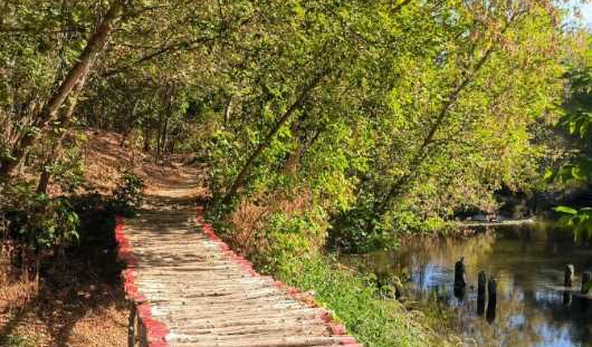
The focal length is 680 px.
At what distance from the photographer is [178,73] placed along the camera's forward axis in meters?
13.4

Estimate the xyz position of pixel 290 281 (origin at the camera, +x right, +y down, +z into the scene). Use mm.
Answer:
(-91, 1819, 11330)

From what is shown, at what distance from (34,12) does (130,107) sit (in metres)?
13.4

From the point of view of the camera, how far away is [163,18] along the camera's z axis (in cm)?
1183

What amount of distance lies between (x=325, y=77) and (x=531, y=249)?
19.3 metres

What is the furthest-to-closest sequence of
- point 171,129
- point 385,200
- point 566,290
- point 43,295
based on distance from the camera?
point 171,129 → point 566,290 → point 385,200 → point 43,295

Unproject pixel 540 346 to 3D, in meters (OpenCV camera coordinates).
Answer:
(5.80, 4.16, 16.70)

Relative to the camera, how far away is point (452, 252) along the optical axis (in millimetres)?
28185

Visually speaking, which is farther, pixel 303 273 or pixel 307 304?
pixel 303 273

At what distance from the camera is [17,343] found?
9.52 meters

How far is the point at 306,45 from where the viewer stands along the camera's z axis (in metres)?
11.8

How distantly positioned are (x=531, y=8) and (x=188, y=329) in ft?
37.3

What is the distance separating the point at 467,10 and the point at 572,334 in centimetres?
866

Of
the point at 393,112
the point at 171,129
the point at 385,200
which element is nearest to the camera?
the point at 393,112

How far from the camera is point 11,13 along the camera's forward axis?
9.72 meters

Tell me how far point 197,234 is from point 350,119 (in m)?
4.01

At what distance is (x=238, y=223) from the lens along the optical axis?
40.7 feet

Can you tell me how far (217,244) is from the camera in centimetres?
1015

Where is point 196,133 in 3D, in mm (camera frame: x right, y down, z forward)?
(-3129, -1251, 21049)

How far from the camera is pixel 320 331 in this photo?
6341mm

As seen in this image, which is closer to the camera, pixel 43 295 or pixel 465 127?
pixel 43 295

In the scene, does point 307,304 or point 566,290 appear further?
point 566,290

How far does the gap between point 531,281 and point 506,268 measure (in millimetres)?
2067
